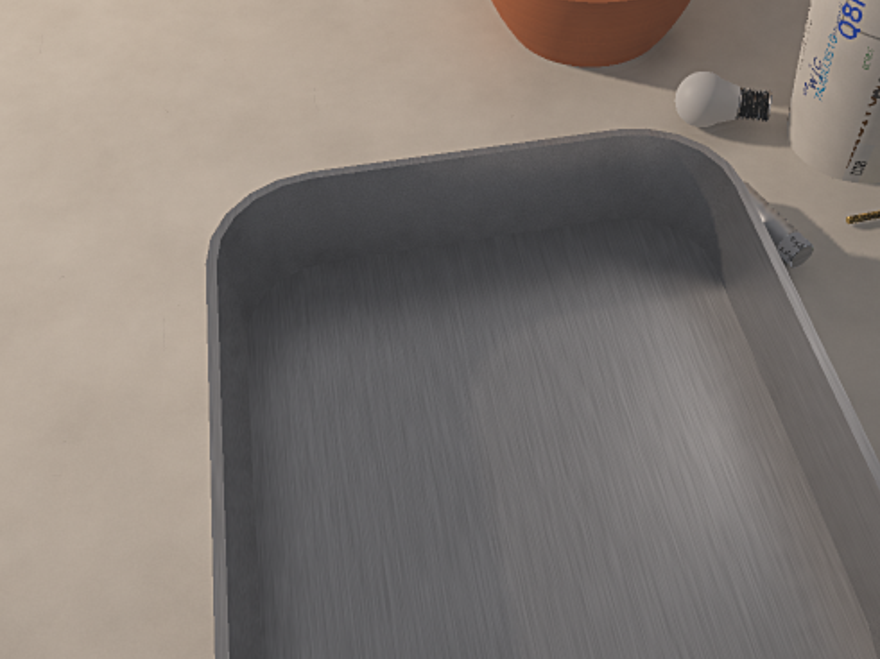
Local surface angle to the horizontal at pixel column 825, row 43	87°
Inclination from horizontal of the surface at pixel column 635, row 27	74°
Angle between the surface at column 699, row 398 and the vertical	90°
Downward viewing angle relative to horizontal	51°
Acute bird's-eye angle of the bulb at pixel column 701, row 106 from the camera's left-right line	12°
